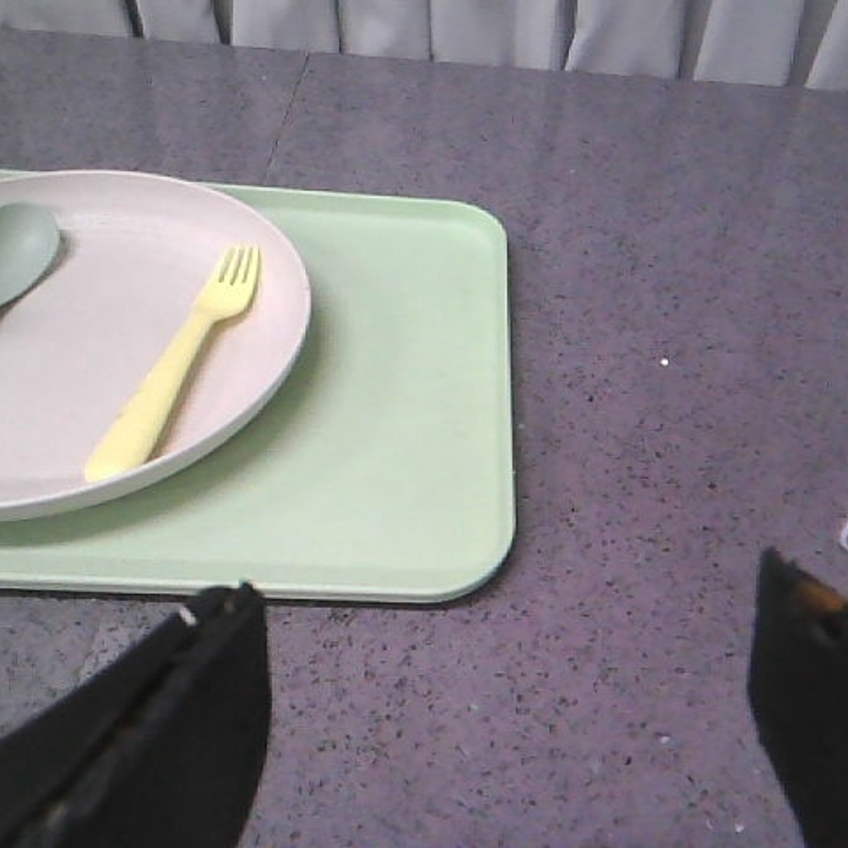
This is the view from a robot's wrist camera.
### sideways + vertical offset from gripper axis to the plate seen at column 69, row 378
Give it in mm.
Left: 189 mm, down: 55 mm

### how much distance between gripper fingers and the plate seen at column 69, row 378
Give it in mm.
About 332 mm

